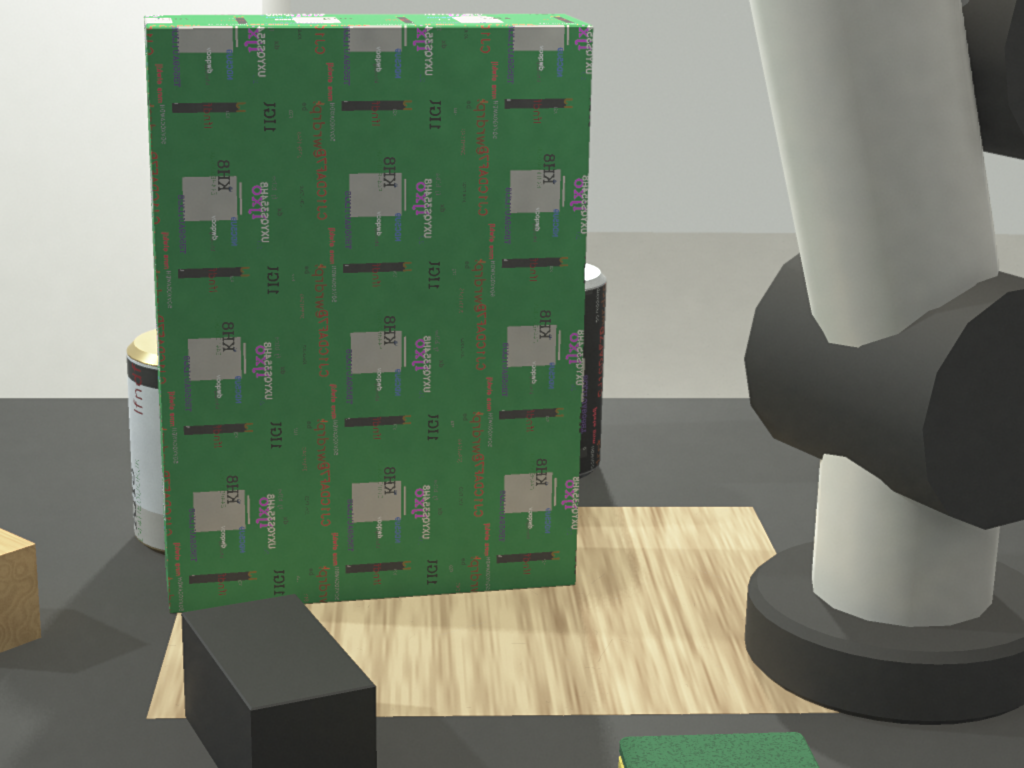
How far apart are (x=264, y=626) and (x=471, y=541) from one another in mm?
174

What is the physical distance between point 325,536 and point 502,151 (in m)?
0.207

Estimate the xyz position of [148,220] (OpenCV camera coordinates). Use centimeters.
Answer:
(-47.4, -21.3, 235.2)

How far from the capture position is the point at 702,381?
4.000 metres

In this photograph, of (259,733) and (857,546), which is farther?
(857,546)

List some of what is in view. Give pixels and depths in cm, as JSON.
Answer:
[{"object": "box", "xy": [368, 301], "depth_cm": 85.5}]

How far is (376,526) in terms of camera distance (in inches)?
35.03

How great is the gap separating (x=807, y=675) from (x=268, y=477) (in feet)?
0.892

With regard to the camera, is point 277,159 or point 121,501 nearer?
point 277,159

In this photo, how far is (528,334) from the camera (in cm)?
87.7

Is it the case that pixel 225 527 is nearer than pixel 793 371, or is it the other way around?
pixel 793 371

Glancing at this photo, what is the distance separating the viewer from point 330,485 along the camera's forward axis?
2.881ft

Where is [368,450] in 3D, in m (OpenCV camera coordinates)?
(-0.070, 0.032, 0.877)

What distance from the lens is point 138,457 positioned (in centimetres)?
94.2

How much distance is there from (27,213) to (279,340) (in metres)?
1.588

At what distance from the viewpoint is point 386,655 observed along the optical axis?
2.759 ft

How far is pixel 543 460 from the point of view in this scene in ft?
2.948

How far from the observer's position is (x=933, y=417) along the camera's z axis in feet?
2.411
